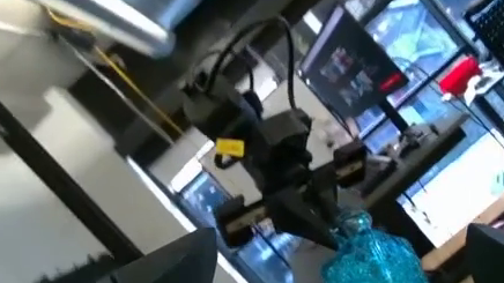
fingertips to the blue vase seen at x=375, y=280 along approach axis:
16.3 centimeters
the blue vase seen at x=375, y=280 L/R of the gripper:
right
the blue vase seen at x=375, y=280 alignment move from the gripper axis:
right 4.4 centimeters, down 13.0 centimeters
